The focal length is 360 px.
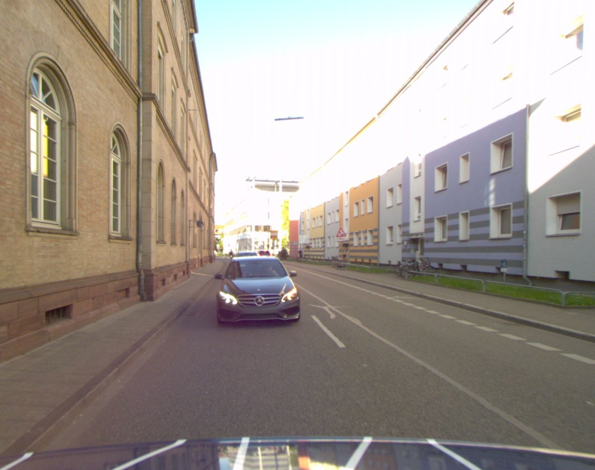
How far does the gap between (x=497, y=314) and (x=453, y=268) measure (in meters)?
9.46

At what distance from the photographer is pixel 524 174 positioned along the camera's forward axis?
15004 millimetres

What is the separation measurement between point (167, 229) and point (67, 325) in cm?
759

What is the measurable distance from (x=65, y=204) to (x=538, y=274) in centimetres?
1502

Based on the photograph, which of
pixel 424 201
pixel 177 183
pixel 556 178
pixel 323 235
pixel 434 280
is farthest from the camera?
pixel 323 235

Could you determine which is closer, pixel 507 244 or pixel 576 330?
pixel 576 330

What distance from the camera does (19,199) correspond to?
467 cm

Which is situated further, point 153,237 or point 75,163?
point 153,237

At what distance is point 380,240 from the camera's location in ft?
97.2

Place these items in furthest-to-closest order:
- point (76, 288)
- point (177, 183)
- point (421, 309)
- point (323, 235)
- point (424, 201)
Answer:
point (323, 235), point (424, 201), point (177, 183), point (421, 309), point (76, 288)

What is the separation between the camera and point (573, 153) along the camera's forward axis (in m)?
13.0

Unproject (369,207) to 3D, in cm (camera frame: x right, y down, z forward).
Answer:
(573, -227, 3227)

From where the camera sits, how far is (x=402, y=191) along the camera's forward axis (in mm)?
26389

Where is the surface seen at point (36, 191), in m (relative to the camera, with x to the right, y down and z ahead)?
(-4.31, -0.71, 5.41)

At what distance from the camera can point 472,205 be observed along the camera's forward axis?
59.4 ft

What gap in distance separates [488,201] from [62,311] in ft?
54.9

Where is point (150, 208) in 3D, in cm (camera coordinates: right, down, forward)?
(-429, -77, 994)

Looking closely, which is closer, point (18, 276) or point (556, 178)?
point (18, 276)

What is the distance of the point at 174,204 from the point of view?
50.0 ft

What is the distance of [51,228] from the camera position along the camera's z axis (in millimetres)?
5872

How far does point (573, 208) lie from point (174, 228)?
14.3m

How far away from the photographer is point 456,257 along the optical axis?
1916 centimetres

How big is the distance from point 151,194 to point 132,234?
135cm
